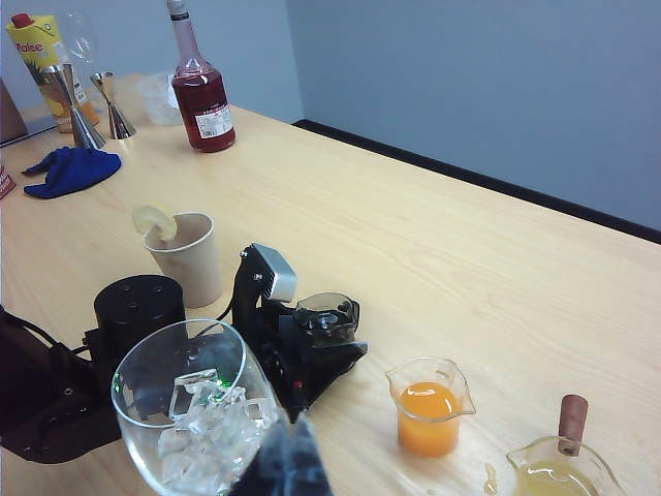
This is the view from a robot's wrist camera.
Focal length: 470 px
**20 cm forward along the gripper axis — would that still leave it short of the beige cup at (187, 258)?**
Yes.

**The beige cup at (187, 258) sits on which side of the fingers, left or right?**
Looks like left.

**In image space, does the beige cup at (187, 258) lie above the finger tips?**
Yes.

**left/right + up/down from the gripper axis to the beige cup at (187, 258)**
Shift 15.8 cm left and 19.3 cm down.

